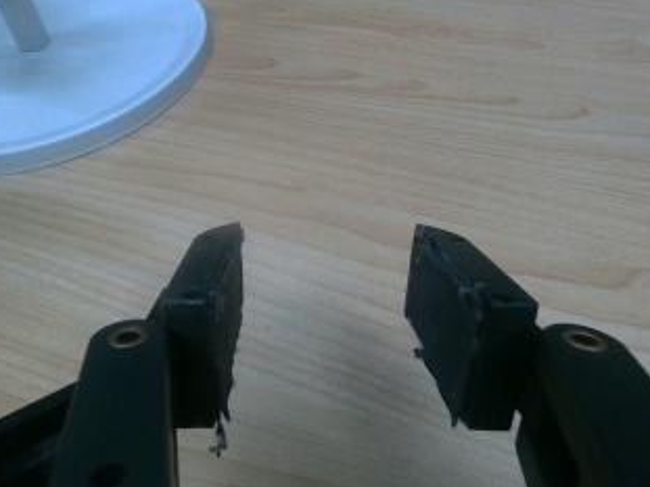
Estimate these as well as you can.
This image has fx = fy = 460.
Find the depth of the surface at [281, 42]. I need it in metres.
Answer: ~0.281 metres
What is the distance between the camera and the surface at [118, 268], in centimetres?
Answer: ~17.6 centimetres
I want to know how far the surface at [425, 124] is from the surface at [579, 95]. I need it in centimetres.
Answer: ~8.7 centimetres
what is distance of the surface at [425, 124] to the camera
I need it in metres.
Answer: ~0.235 metres
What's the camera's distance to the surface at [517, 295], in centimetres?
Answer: ~7.7 centimetres
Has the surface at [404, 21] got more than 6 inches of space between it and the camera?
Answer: Yes
